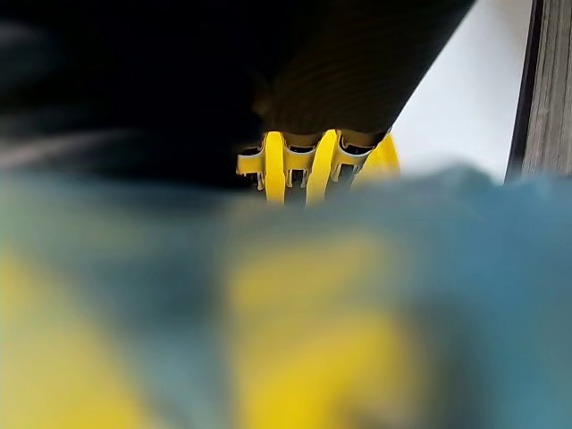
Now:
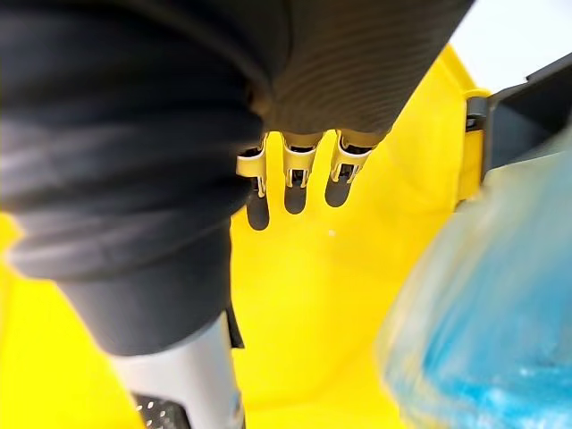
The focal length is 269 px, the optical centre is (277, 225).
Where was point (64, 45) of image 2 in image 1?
on the gripper
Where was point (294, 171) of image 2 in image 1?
on the gripper
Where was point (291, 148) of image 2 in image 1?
on the gripper
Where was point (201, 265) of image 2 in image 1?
on the gripper
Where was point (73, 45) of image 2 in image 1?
on the gripper
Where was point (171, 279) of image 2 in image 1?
on the gripper
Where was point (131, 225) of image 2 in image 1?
moved
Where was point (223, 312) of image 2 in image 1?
on the gripper
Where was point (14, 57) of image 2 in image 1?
on the gripper
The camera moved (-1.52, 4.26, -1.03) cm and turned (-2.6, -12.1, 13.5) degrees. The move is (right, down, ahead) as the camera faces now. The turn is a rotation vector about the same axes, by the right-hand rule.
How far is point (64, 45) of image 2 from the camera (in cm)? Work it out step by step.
Match in image 1: it moves with the camera, so can't triangulate
Depth ≈ 3.3 cm
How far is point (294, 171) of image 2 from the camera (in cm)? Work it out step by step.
Match in image 1: it moves with the camera, so can't triangulate
Depth ≈ 14.2 cm
